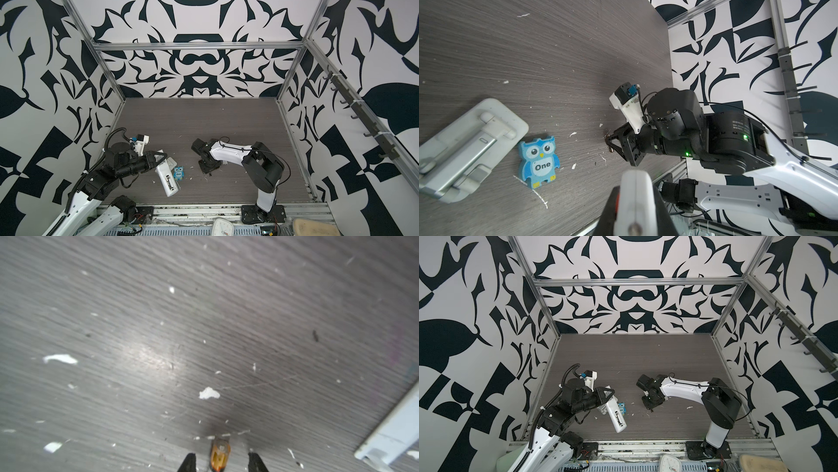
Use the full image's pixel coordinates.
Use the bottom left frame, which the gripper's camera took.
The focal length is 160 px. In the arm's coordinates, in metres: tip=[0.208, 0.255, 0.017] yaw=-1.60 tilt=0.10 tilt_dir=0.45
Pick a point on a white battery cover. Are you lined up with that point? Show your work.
White battery cover: at (410, 419)
Where the gripper would land: (221, 460)
Error right in the picture ≈ 0.105 m
Error up in the picture ≈ 0.023 m
Picture right, in the arm's axes = (cos(yaw), sin(yaw)) = (cos(-1.60), sin(-1.60)) = (-0.029, -1.000)
Picture up, in the arm's axes = (-sin(yaw), cos(yaw)) = (1.000, -0.029)
Move = error right × picture right + error up × picture up = 0.105 × (-0.029, -1.000) + 0.023 × (1.000, -0.029) = (0.020, -0.106) m
Goal = tip + move = (0.208, 0.255) + (0.020, -0.106) = (0.228, 0.149) m
Length of the move = √(0.020² + (-0.106)²) = 0.108 m
Lined up (within 0.02 m)? 0.108 ≥ 0.02, so no
